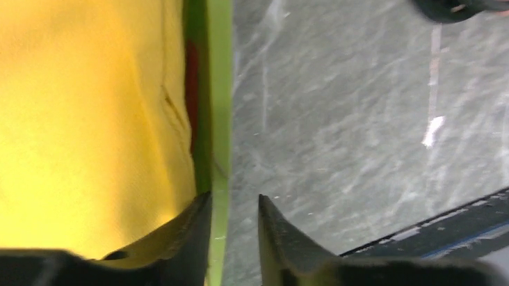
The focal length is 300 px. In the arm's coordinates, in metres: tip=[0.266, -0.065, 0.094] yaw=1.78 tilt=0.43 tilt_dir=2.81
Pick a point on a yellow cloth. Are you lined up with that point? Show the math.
Yellow cloth: at (73, 164)
Where the gripper would land: (213, 132)
Error right in the picture ≈ -0.091 m
Error up in the picture ≈ -0.003 m
Picture right, in the arm's axes = (cos(yaw), sin(yaw)) = (cos(1.78), sin(1.78)) = (-0.208, 0.978)
Picture up, in the arm's axes = (-sin(yaw), cos(yaw)) = (-0.978, -0.208)
Move = error right × picture right + error up × picture up = -0.091 × (-0.208, 0.978) + (-0.003) × (-0.978, -0.208) = (0.022, -0.088) m
Target = tip + move = (0.266, -0.065) + (0.022, -0.088) = (0.288, -0.153) m
Length of the move = √(0.022² + (-0.088)²) = 0.091 m
Lined up (within 0.02 m)? 0.091 ≥ 0.02, so no
